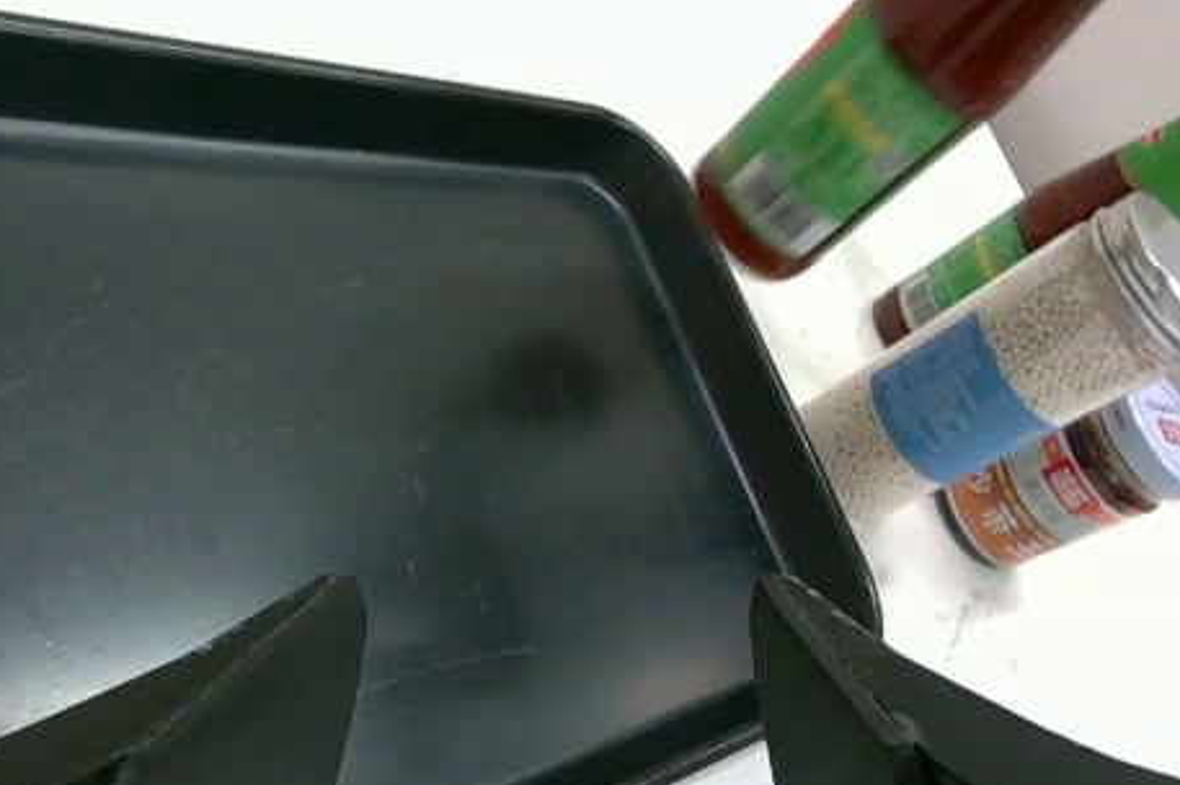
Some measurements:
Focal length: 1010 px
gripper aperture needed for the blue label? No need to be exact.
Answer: 5cm
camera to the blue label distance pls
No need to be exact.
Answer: 36cm
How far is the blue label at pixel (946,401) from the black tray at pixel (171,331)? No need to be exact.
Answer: 26cm
